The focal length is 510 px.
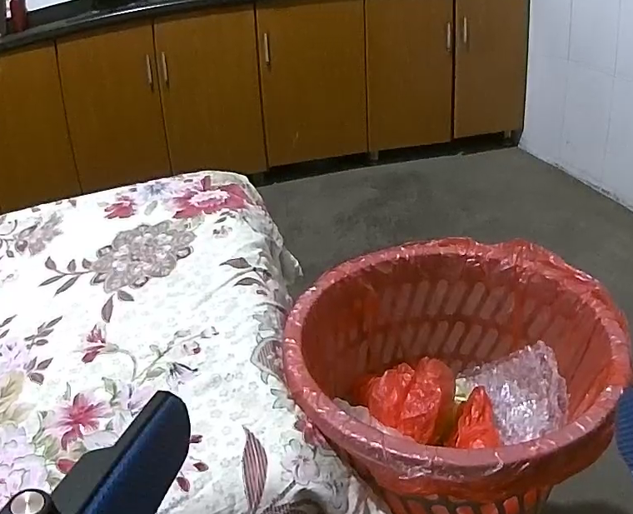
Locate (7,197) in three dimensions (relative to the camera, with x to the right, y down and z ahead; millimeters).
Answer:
(-1251, -221, 1777)

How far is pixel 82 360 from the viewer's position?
1.270 ft

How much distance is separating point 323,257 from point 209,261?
1026mm

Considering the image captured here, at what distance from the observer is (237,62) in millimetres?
1787

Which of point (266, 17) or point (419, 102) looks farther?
point (419, 102)

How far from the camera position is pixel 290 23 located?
176.3 centimetres

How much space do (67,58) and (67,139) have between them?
0.30 meters

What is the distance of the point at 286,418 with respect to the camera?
32.4 cm

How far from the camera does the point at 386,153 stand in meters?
2.16

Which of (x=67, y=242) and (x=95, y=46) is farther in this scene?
(x=95, y=46)

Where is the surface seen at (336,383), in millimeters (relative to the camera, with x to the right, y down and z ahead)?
(16, 113, 450)

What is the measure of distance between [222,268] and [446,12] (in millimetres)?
1778

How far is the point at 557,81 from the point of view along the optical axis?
6.125ft

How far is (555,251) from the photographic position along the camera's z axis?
1.43m

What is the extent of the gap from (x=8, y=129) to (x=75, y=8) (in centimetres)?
70.9

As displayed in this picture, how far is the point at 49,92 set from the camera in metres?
1.65

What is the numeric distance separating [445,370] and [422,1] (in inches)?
70.21

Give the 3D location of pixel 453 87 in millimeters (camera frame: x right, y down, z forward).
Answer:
(561, -718, 2023)

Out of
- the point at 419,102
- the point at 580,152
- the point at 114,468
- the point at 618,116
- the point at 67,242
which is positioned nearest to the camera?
the point at 114,468

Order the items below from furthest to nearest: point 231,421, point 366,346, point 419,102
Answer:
point 419,102
point 366,346
point 231,421

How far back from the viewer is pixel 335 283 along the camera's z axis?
459mm

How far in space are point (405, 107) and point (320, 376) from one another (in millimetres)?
1796

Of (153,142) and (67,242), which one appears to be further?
(153,142)
